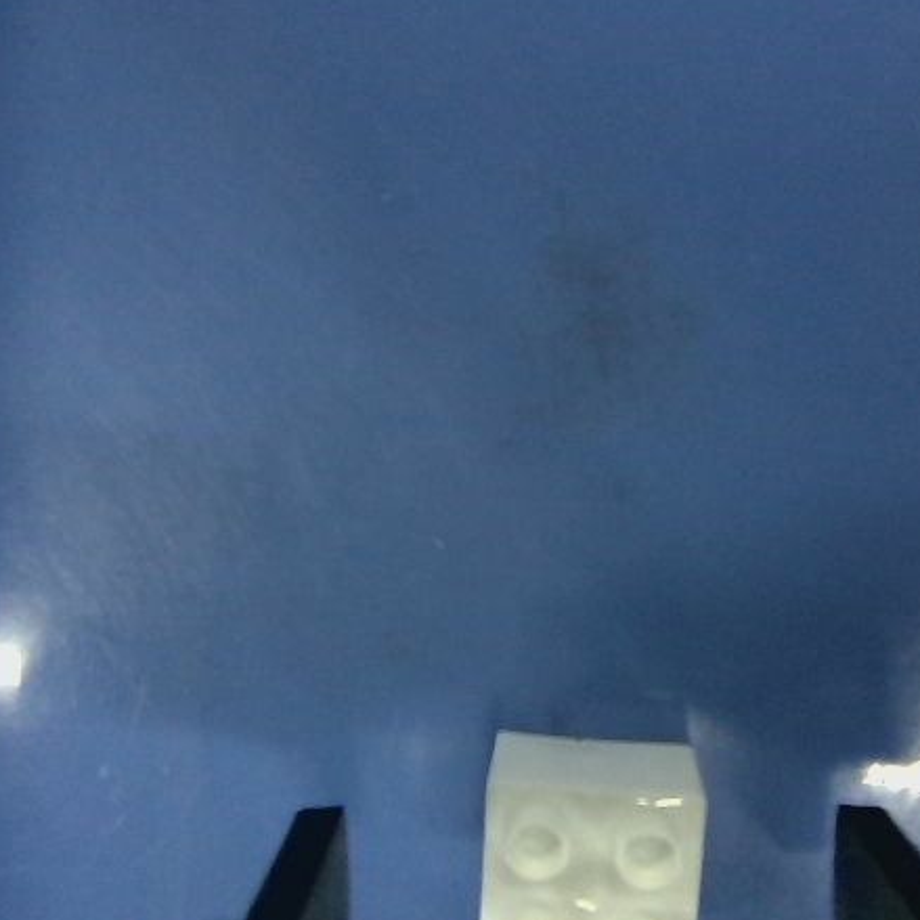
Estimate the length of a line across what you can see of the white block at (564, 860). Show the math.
Physical size ~ 3.2 cm
Endpoints: (484, 855), (698, 869)
Size in the image = sqrt((698 - 484)**2 + (869 - 855)**2) = 214 px
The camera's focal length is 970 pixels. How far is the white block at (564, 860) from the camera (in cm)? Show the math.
Depth = focal length * physical size / size in the image = 970 * 3.2 / 214 = 14.5 cm
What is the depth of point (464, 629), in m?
0.162
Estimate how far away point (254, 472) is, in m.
0.161
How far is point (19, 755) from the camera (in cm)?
17.1
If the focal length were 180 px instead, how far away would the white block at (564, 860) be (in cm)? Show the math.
Depth = focal length * physical size / size in the image = 180 * 3.2 / 214 = 2.7 cm
